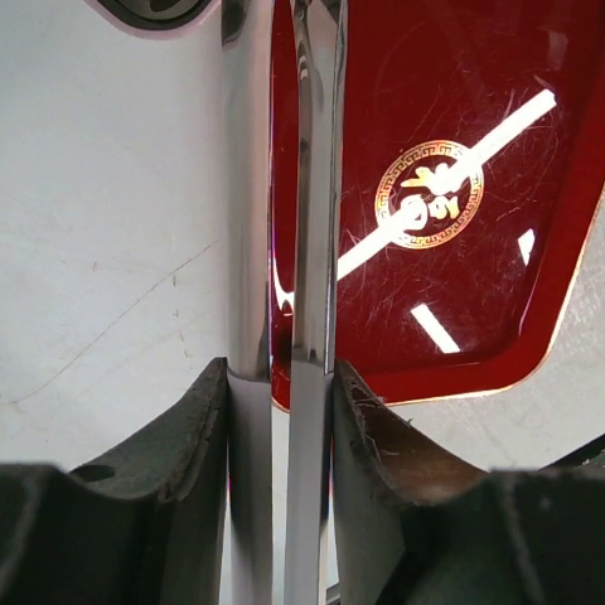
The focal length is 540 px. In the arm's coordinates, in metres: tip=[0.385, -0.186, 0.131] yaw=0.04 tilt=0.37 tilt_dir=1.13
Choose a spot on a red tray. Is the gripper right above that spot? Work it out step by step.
Red tray: at (493, 82)
Going straight down, the gripper lands at: (282, 368)
Offset right in the image ≈ 0.116 m
Offset up in the image ≈ 0.051 m
Image right, in the arm's axes = (cos(yaw), sin(yaw)) = (cos(0.04), sin(0.04)) = (0.999, 0.040)
Image up, in the arm's axes = (-sin(yaw), cos(yaw)) = (-0.040, 0.999)
Move = offset right * image right + offset up * image up = 0.116 * (0.999, 0.040) + 0.051 * (-0.040, 0.999) = (0.114, 0.056) m
Target = tip + move = (0.385, -0.186) + (0.114, 0.056) = (0.499, -0.130) m
Length of the move = sqrt(0.114^2 + 0.056^2) = 0.127 m
Lined up (within 0.02 m)? 0.127 >= 0.02, so no
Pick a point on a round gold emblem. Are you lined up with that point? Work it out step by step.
Round gold emblem: at (422, 183)
Going straight down, the gripper lands at: (282, 368)
Offset right in the image ≈ 0.089 m
Offset up in the image ≈ 0.005 m
Image right, in the arm's axes = (cos(yaw), sin(yaw)) = (cos(0.04), sin(0.04)) = (0.999, 0.040)
Image up, in the arm's axes = (-sin(yaw), cos(yaw)) = (-0.040, 0.999)
Move = offset right * image right + offset up * image up = 0.089 * (0.999, 0.040) + 0.005 * (-0.040, 0.999) = (0.089, 0.009) m
Target = tip + move = (0.385, -0.186) + (0.089, 0.009) = (0.474, -0.177) m
Length of the move = sqrt(0.089^2 + 0.009^2) = 0.089 m
Lined up (within 0.02 m)? 0.089 >= 0.02, so no
